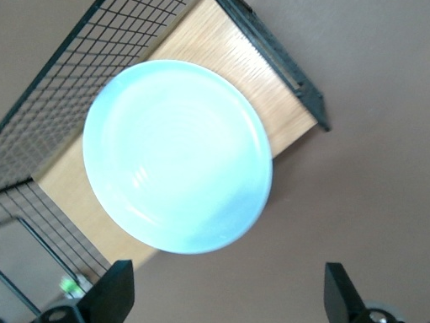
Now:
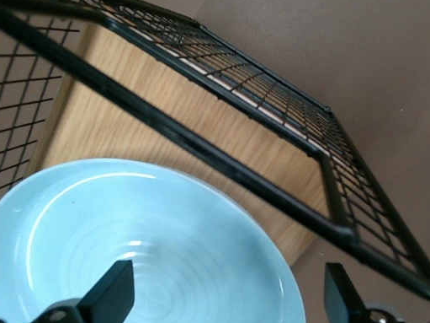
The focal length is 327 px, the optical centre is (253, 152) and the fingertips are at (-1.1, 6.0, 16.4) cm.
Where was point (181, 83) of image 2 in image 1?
[240, 37]
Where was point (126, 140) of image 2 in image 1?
[200, 60]
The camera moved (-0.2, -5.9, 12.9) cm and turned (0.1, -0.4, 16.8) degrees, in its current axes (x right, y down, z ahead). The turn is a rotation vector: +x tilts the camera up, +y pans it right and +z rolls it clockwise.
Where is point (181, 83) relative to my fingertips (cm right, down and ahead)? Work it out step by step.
Match in image 1: (240, 37)
Lens distortion: small
Corrected for the turn = (240, 37) rotated by (-0.1, 0.4, -16.8) degrees = (210, 46)
Parallax in y = 46 - 83 = -37 px
Pixels from centre = 46 - 152 = -106 px
Depth = (focal length * move down - pixels from centre * move ahead) / parallax = (327 * (-5.9) - (-106) * 12.9) / (-37) = (-1929.3 - (-1367.4)) / (-37) = -561.9 / (-37) = 15.2 cm
Right of the camera = (x - centre x) * depth / focal length = (181 - 253) * 15.2 / 327 = -3.3 cm
Down from the camera = (y - centre y) * depth / focal length = (83 - 152) * 15.2 / 327 = -3.2 cm
Offset = (right, down, depth) - fingertips = (-3.3, -3.2, 15.2) - (-1.1, 6.0, 16.4) = (-2.2, -9.2, -1.2) cm
Between the fingers? no
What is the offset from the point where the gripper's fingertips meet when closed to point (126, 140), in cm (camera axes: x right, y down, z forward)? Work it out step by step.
Match in image 1: (200, 60)
Lens distortion: small
Corrected for the turn = (200, 60) rotated by (-0.1, 0.4, -16.8) degrees = (178, 80)
Parallax in y = 80 - 140 = -60 px
Pixels from centre = 80 - 152 = -72 px
Depth = (focal length * move down - pixels from centre * move ahead) / parallax = (327 * (-5.9) - (-72) * 12.9) / (-60) = (-1929.3 - (-928.8)) / (-60) = -1000.5 / (-60) = 16.7 cm
Right of the camera = (x - centre x) * depth / focal length = (126 - 253) * 16.7 / 327 = -6.5 cm
Down from the camera = (y - centre y) * depth / focal length = (140 - 152) * 16.7 / 327 = -0.6 cm
Offset = (right, down, depth) - fingertips = (-6.5, -0.6, 16.7) - (-1.1, 6.0, 16.4) = (-5.4, -6.6, 0.3) cm
Between the fingers? no
